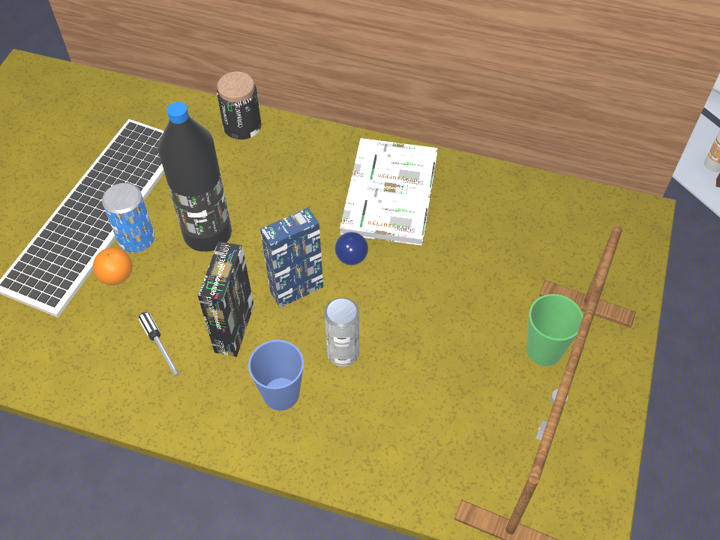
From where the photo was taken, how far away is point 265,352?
132.7 centimetres

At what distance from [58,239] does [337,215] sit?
498mm

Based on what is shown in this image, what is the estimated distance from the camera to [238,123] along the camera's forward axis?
1.640 metres

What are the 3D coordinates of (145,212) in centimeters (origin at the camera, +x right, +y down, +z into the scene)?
(-36.8, -9.8, 147.9)

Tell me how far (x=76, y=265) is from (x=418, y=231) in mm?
601

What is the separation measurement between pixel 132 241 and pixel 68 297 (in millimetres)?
142

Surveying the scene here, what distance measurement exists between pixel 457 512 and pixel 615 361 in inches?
14.75

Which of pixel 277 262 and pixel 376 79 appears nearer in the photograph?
pixel 277 262

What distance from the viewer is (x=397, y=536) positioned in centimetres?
202.1

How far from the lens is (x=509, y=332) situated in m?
1.442

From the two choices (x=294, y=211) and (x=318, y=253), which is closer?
(x=318, y=253)

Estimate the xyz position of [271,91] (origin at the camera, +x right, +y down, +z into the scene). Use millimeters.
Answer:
(-199, -404, 1949)

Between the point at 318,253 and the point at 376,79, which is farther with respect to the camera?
the point at 376,79

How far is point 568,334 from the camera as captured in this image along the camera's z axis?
1.355 metres

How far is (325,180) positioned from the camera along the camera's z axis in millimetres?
1627

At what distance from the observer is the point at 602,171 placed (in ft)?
6.030

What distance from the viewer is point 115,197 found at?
1448 mm

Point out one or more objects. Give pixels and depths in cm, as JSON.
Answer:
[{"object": "screwdriver", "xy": [155, 336], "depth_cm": 142.1}, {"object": "box", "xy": [226, 298], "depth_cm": 129.2}]
